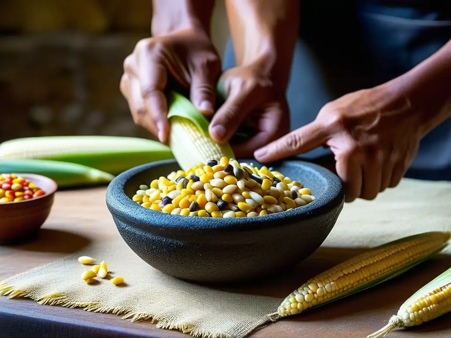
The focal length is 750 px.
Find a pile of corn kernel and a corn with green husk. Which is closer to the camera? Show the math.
Pile of corn kernel: pixel (223, 190), depth: about 69.7 cm
Corn with green husk: pixel (191, 134), depth: about 85.9 cm
Compare the depths: 69.7 < 85.9
Closer to the camera: pile of corn kernel
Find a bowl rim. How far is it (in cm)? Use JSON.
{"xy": [215, 224], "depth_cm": 63.1}
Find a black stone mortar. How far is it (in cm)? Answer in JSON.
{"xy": [225, 235], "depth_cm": 63.0}
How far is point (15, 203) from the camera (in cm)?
76.4
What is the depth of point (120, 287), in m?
0.695
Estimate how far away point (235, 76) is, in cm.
91.0
